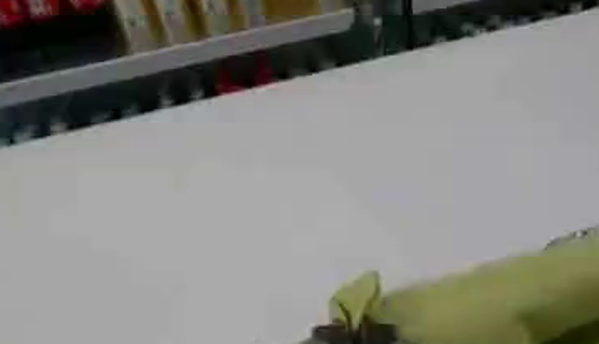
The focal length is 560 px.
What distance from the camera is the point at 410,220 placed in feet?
1.109

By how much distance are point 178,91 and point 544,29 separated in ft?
2.787

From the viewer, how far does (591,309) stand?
0.763ft

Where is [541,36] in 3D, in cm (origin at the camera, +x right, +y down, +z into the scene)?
(25.6, -14.3, 58.0)

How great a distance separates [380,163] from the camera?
0.407 metres

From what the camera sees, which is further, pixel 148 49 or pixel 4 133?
pixel 4 133

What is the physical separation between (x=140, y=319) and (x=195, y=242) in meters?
0.069

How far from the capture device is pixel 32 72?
1007mm

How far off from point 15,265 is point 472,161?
31.6 cm

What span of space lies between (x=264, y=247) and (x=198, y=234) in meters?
0.052

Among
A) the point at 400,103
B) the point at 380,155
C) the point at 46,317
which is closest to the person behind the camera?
the point at 46,317

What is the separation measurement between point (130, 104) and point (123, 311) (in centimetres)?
99.3

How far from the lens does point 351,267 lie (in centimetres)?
30.9

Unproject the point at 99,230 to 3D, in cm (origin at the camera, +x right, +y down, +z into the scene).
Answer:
(-13.9, 4.1, 39.0)

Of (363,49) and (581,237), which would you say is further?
(363,49)

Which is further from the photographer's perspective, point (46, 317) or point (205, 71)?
point (205, 71)

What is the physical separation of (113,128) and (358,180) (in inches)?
10.98

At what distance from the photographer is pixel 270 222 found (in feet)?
1.188

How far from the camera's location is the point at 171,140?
19.87 inches

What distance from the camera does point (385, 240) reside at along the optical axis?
32.5 cm

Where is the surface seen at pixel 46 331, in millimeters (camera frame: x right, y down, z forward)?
(-139, 88, 306)

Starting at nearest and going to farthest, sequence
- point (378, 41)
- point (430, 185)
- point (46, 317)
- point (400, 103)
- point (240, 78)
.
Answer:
point (46, 317) → point (430, 185) → point (400, 103) → point (378, 41) → point (240, 78)

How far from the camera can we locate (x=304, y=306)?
0.946 ft
